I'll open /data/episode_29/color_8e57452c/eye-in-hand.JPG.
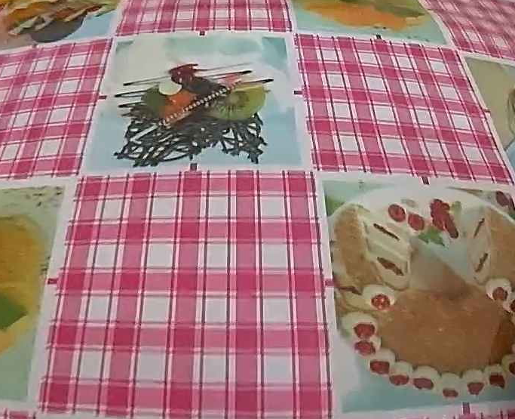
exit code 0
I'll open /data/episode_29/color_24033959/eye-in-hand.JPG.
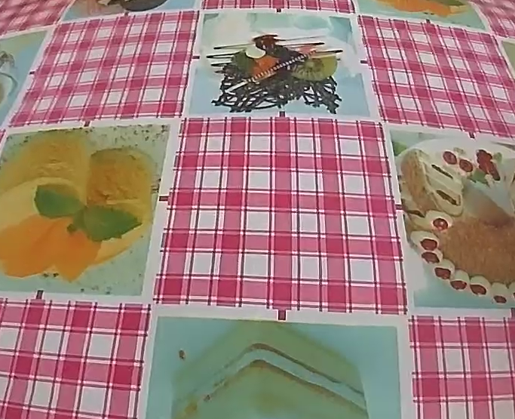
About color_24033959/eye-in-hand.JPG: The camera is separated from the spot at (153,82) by 0.304 metres.
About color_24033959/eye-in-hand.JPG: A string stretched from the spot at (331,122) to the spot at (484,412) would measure 0.183 metres.
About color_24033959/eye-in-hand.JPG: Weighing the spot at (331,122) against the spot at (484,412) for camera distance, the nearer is the spot at (484,412).
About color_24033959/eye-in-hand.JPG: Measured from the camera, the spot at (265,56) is 0.318 metres away.
